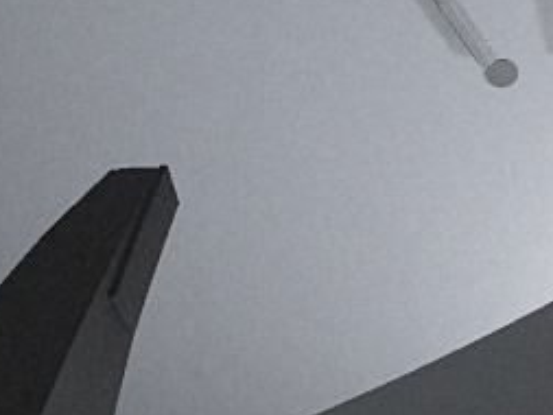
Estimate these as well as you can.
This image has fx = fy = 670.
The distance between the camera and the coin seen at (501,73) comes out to 18.7 inches.
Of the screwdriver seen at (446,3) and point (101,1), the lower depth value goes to the screwdriver seen at (446,3).
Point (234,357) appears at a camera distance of 32.7 inches.
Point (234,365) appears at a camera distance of 33.3 inches.
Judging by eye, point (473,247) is 24.4 inches from the camera.
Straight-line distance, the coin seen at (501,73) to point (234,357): 20.1 inches.
